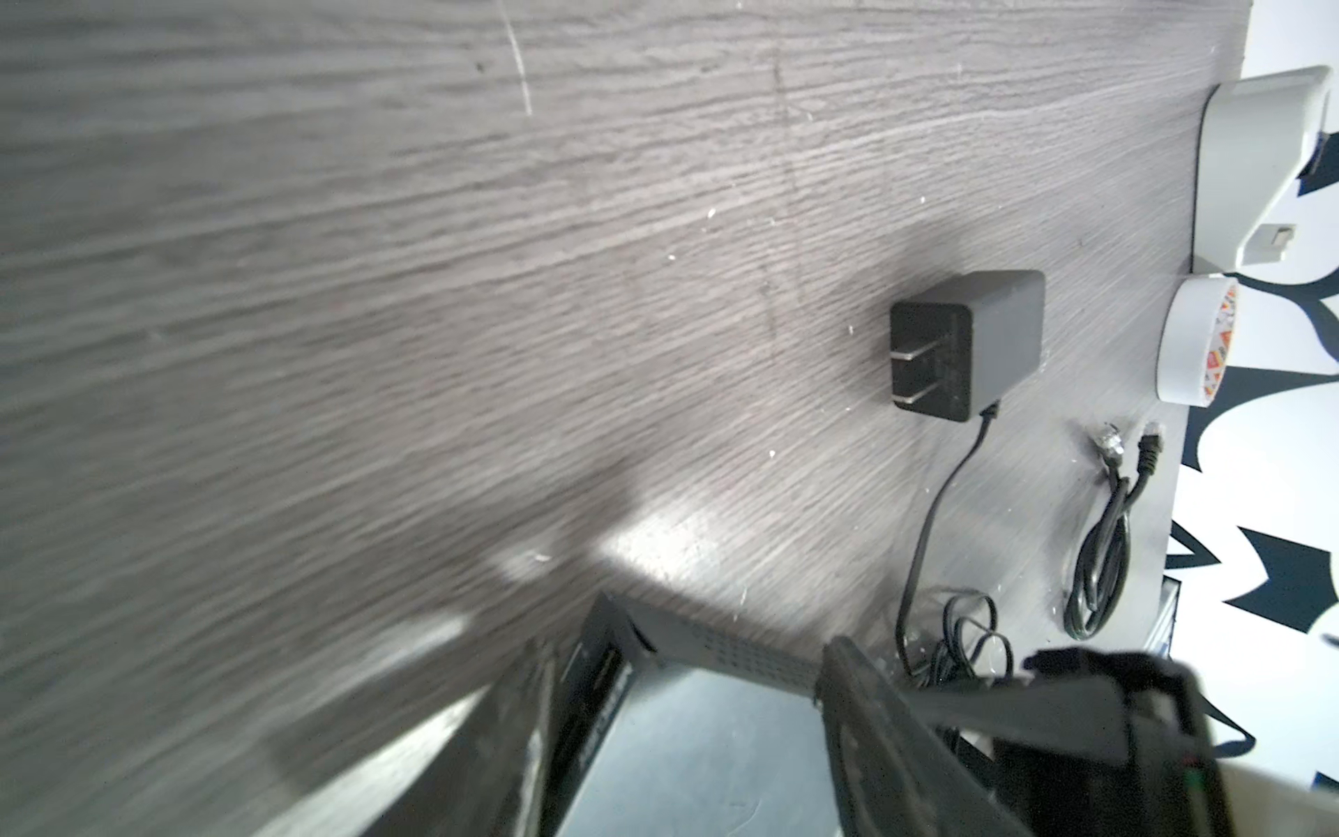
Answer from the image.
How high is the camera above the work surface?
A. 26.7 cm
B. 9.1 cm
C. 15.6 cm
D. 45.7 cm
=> B
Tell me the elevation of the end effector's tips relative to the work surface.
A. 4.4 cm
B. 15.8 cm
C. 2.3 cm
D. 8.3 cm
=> C
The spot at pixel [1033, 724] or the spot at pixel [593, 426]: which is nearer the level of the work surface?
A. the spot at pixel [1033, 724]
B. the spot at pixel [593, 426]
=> B
